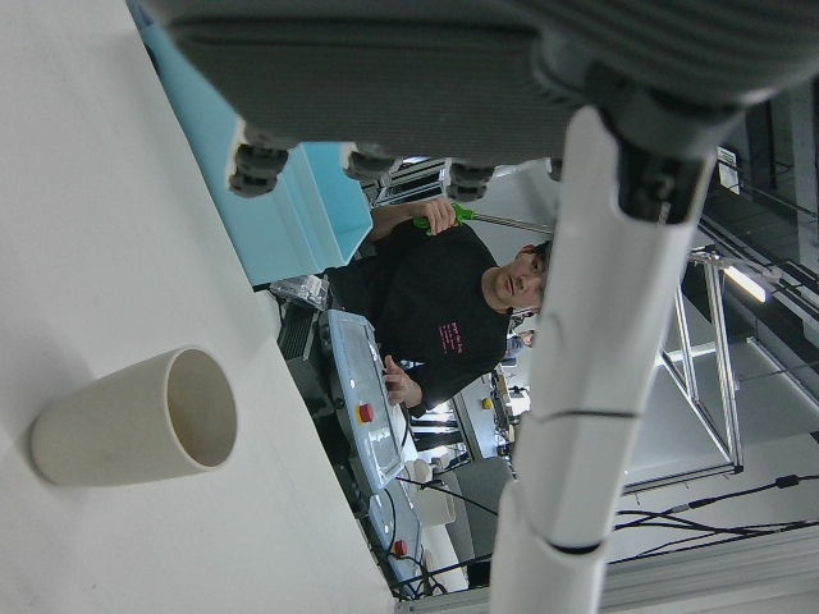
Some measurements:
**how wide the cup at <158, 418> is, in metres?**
about 0.067 m

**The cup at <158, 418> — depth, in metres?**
about 0.331 m

